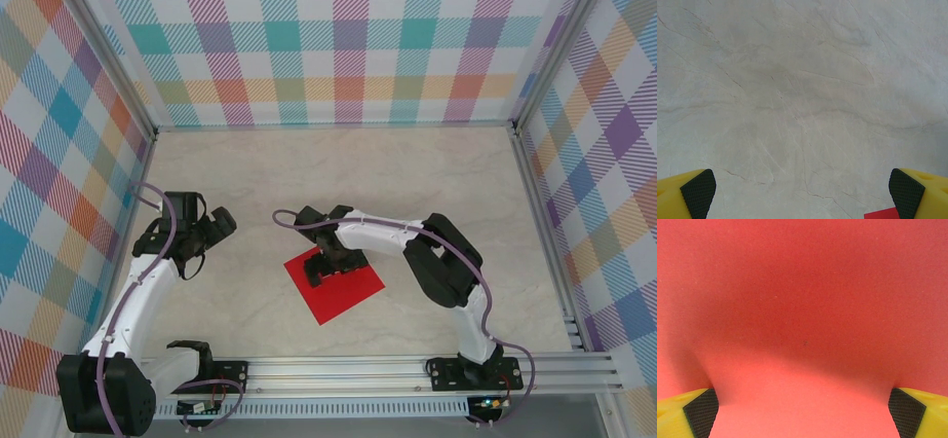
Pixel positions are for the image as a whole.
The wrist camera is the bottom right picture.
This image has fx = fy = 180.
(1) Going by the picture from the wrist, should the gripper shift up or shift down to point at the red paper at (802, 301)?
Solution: up
